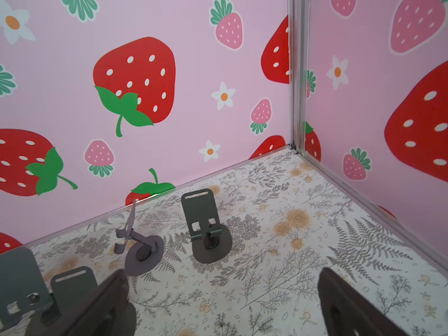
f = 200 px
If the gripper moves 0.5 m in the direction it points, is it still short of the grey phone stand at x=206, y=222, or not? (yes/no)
No
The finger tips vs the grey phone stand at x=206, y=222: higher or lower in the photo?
Lower
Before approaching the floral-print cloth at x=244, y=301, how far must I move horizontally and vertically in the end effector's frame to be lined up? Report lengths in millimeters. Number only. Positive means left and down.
[-36, 222]
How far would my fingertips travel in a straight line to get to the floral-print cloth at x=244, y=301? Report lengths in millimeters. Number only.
256
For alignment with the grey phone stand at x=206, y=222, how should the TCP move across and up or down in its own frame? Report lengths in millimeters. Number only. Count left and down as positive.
[27, 151]
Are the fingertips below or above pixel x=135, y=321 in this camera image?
Above
